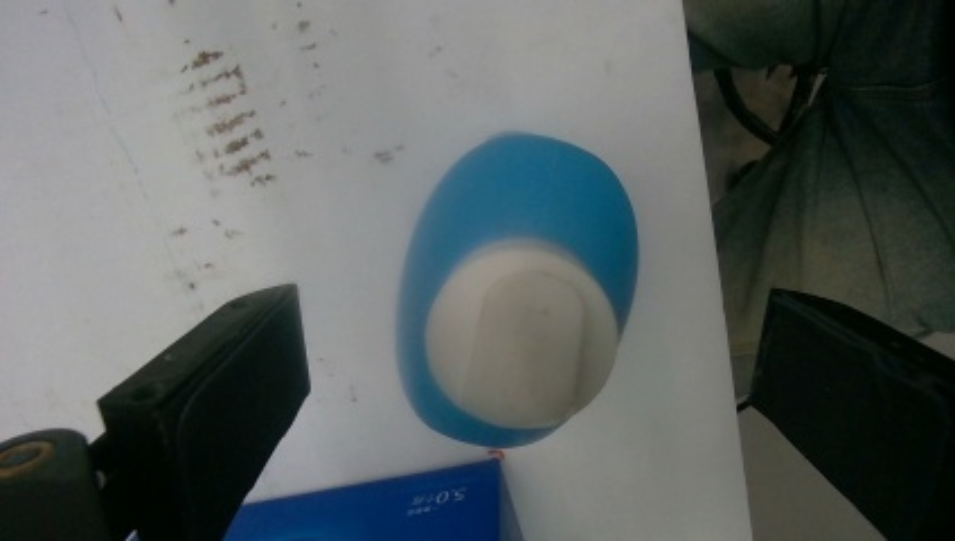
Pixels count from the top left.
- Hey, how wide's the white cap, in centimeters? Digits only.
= 3.1
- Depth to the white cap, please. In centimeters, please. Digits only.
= 7.3
